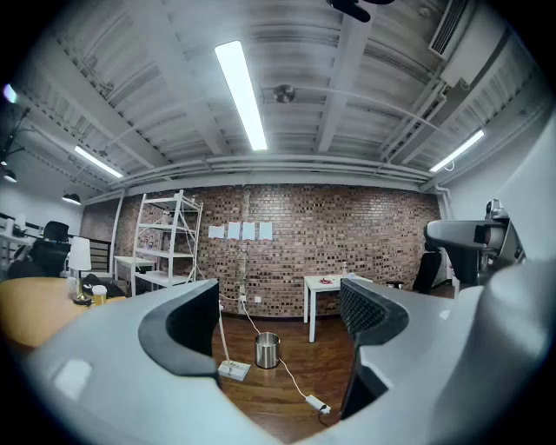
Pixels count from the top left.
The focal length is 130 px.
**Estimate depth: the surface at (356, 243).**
208 centimeters

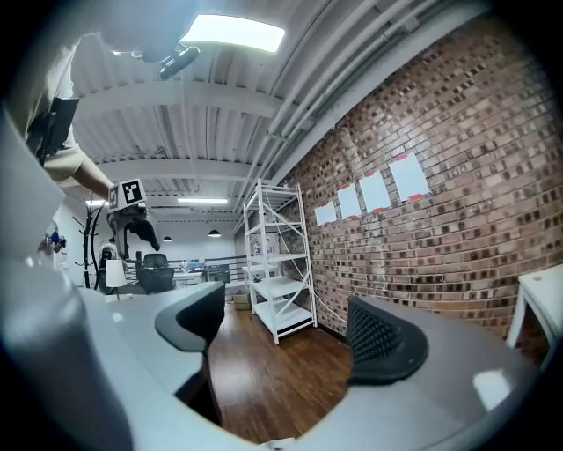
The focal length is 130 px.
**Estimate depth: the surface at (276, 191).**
171 centimeters

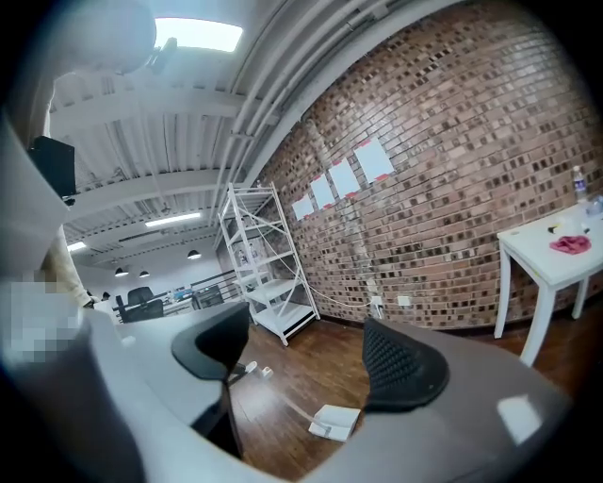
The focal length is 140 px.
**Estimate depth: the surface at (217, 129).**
159 centimeters

